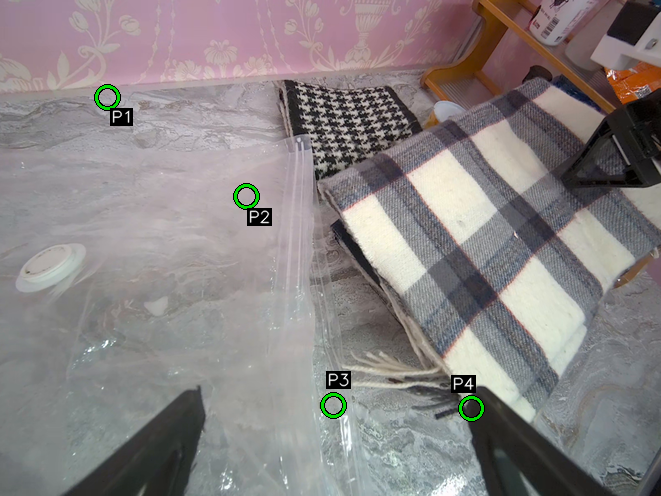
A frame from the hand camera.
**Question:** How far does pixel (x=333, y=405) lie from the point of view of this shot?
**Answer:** Approx. 277 mm

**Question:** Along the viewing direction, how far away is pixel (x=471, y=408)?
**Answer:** Approx. 94 mm

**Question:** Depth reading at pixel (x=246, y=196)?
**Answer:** Approx. 367 mm

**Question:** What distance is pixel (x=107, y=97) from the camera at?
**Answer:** Approx. 389 mm

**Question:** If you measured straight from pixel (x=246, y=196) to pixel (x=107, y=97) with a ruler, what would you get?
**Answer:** Approx. 240 mm

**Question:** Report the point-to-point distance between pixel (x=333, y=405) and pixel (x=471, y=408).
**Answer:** Approx. 211 mm

